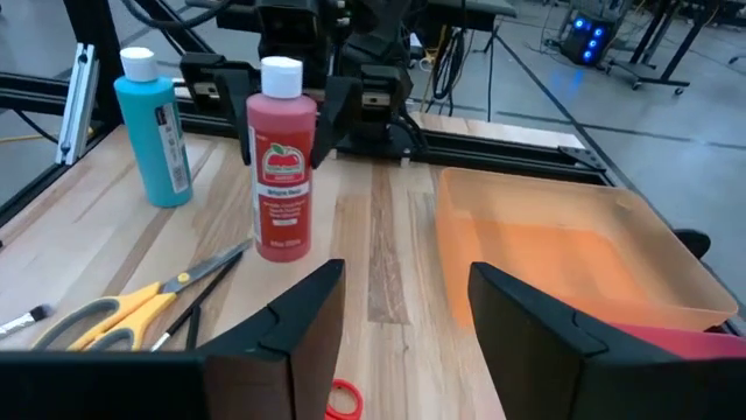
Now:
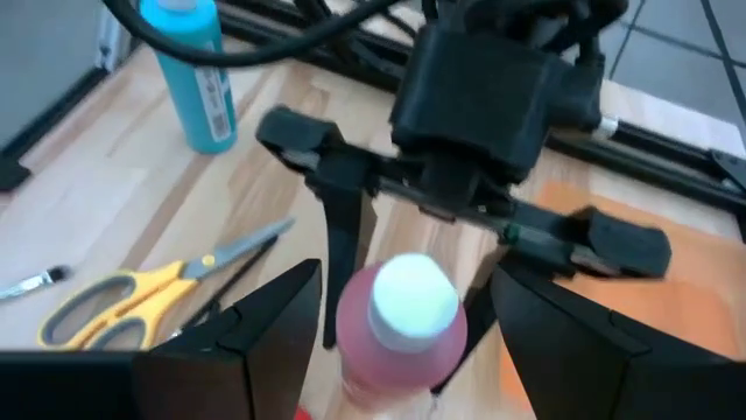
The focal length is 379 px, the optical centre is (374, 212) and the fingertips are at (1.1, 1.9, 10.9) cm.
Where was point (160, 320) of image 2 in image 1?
[146, 328]
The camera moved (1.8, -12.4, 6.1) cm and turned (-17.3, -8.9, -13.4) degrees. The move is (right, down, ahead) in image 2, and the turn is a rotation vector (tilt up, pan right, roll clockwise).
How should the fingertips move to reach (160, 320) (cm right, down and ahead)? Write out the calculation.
Match in image 1: (146, 328)
Lens distortion: small
Corrected for the turn = (146, 328) rotated by (17.3, 8.9, 13.4) degrees = (218, 163)
Parallax in y = 163 - 320 = -157 px
Pixels from centre = 163 - 212 = -49 px
Depth = (focal length * move down - pixels from centre * move ahead) / parallax = (379 * (-12.4) - (-49) * 6.1) / (-157) = (-4699.6 - (-298.9)) / (-157) = -4400.7 / (-157) = 28.0 cm
Right of the camera: about -16.0 cm
Down from the camera: about 8.0 cm
Offset = (right, down, depth) - fingertips = (-16.0, 8.0, 28.0) - (1.1, 1.9, 10.9) = (-17.1, 6.1, 17.1) cm
Between the fingers? no
